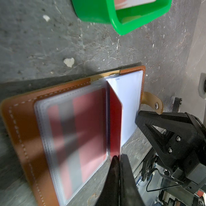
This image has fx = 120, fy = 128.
Is the card holder located at (16, 124) on the gripper's right or left side?
Answer: left
Looking through the gripper camera, what's the vertical distance between the gripper's aim line and the card holder located at (16, 124), in meters? Just the number. Use signs: + is up.
Answer: +0.046
i need the depth for the card holder located at (16, 124)
Give it in meters. Just the number.
Answer: 0.065
